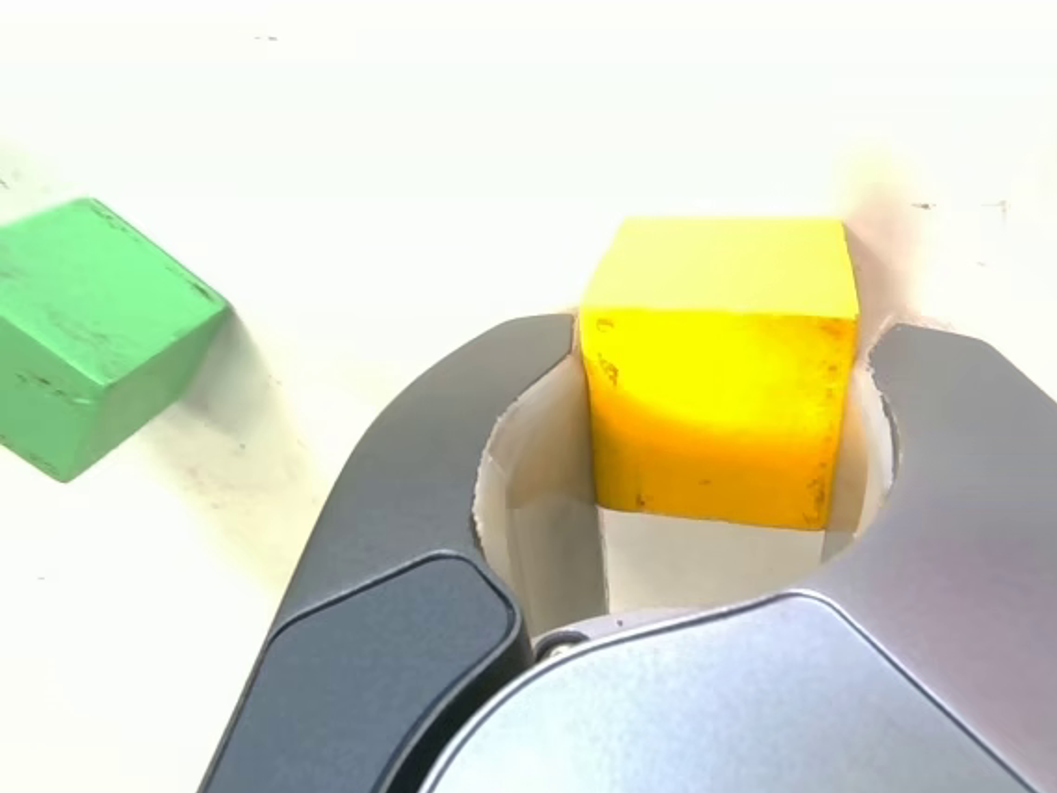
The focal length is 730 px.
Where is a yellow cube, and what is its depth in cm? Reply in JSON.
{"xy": [716, 324], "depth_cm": 10.0}
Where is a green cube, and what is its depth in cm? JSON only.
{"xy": [108, 325], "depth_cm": 15.1}
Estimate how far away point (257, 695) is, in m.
0.064
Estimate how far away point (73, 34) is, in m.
0.148
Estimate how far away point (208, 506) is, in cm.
21.9
